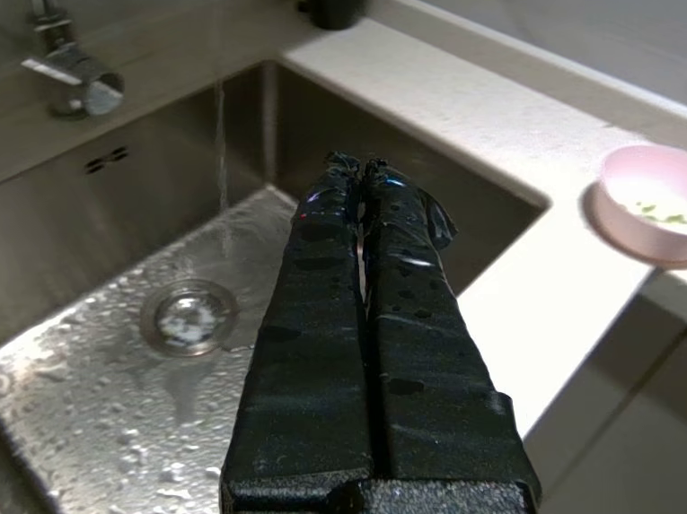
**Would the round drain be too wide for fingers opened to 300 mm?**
no

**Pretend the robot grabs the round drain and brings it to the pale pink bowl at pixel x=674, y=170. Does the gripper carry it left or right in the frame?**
right

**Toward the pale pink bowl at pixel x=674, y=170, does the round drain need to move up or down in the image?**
up

